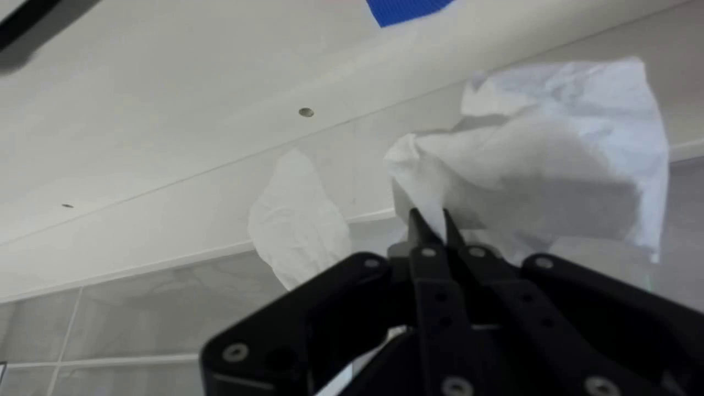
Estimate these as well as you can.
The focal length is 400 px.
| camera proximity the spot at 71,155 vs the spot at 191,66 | The spot at 191,66 |
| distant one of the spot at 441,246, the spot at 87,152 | The spot at 87,152 |
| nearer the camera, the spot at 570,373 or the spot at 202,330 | The spot at 570,373 |
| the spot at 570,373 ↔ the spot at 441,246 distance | 0.066 m |
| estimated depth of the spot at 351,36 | 0.297 m |
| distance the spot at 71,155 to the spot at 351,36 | 0.363 m |
